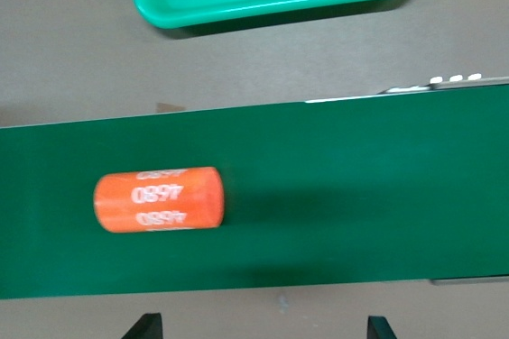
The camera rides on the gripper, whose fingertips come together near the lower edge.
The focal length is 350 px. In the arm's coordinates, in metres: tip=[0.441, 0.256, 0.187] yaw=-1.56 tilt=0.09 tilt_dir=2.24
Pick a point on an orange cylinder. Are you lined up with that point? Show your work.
Orange cylinder: at (183, 198)
Spot straight below the gripper: (286, 245)
Error right in the image ≈ -0.070 m
Error up in the image ≈ 0.046 m
Image right, in the arm's axes = (cos(yaw), sin(yaw)) = (cos(-1.56), sin(-1.56)) = (0.011, -1.000)
Image up, in the arm's axes = (-sin(yaw), cos(yaw)) = (1.000, 0.011)
Move = error right × image right + error up × image up = -0.070 × (0.011, -1.000) + 0.046 × (1.000, 0.011) = (0.045, 0.071) m
New position = tip + move = (0.441, 0.256) + (0.045, 0.071) = (0.486, 0.327) m
Length of the move = √(0.045² + 0.071²) = 0.084 m
Lined up (within 0.02 m)? 0.084 ≥ 0.02, so no
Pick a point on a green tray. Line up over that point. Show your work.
Green tray: at (406, 185)
Spot straight below the gripper: (286, 245)
Error right in the image ≈ 0.095 m
Error up in the image ≈ 0.049 m
Image right, in the arm's axes = (cos(yaw), sin(yaw)) = (cos(-1.56), sin(-1.56)) = (0.011, -1.000)
Image up, in the arm's axes = (-sin(yaw), cos(yaw)) = (1.000, 0.011)
Move = error right × image right + error up × image up = 0.095 × (0.011, -1.000) + 0.049 × (1.000, 0.011) = (0.050, -0.094) m
New position = tip + move = (0.441, 0.256) + (0.050, -0.094) = (0.491, 0.162) m
Length of the move = √(0.050² + (-0.094)²) = 0.106 m
Already lined up (within 0.02 m)? 0.106 ≥ 0.02, so no
